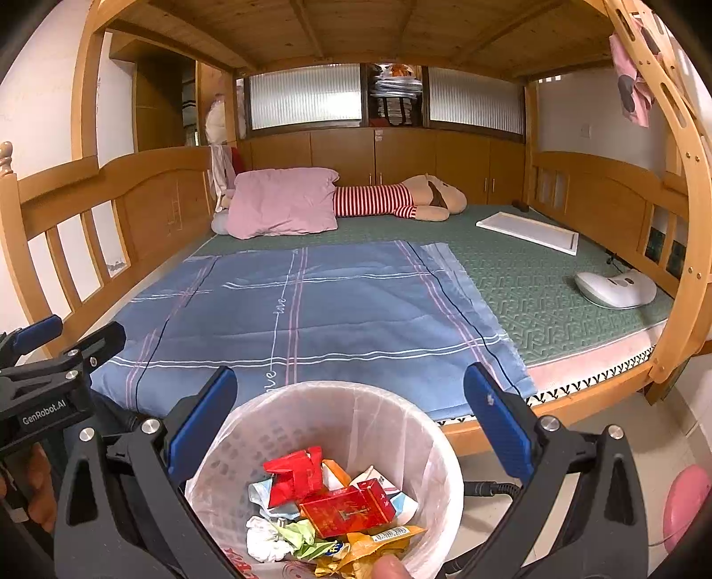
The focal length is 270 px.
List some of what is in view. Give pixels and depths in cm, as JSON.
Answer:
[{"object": "white lined trash bin", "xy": [338, 428], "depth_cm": 33.1}]

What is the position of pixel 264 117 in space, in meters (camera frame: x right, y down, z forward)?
(-0.570, -1.111, 1.460)

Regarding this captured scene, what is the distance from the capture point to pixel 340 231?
44.76 inches

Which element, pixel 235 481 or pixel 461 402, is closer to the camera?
pixel 235 481

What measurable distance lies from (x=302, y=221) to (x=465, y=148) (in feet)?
3.86

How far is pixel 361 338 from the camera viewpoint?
519 millimetres

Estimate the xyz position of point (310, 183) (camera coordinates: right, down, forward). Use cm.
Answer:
(-20.4, -50.5, 123.6)

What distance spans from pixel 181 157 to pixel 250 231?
475 mm

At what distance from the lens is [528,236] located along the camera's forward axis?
3.354 ft

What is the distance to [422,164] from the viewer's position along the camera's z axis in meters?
1.54

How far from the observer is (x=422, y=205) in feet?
4.20

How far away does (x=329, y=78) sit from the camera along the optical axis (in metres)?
1.35

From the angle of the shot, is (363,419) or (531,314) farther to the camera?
(531,314)

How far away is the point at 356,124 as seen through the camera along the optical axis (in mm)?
1496

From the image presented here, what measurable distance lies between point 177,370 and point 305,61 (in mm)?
1668

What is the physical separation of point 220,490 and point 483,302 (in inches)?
24.88

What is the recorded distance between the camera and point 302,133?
4.792 feet

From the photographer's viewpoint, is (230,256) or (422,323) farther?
(230,256)
